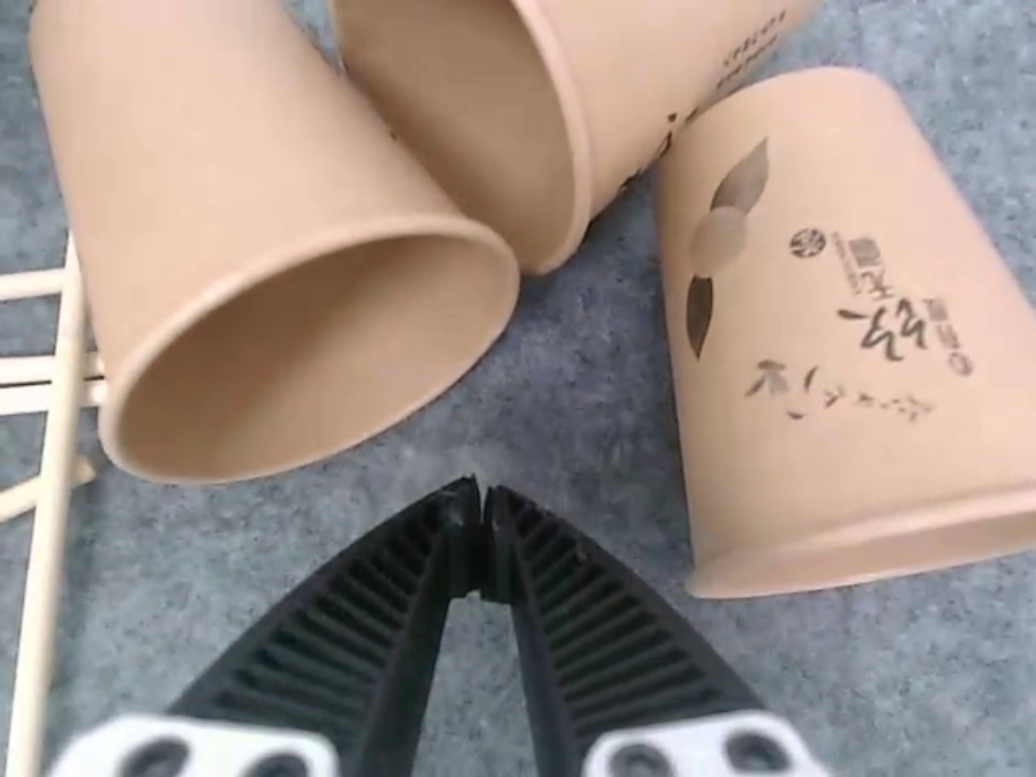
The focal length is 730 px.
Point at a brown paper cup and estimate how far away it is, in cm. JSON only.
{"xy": [853, 324], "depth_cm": 11.0}
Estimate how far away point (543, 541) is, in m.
0.115
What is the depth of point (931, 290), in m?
0.109
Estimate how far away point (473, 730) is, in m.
0.146
